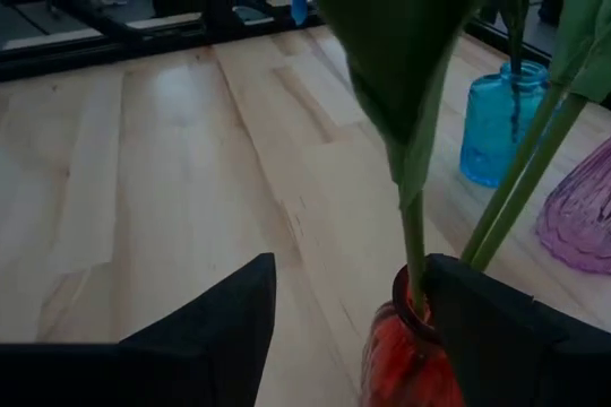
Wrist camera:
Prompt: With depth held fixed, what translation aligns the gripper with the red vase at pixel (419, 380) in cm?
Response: Right 2.3 cm; down 4.4 cm

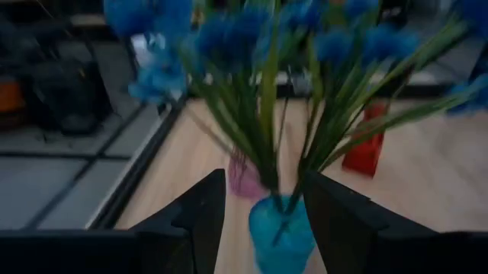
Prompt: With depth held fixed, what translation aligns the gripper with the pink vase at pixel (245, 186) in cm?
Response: Left 1.2 cm; down 13.5 cm

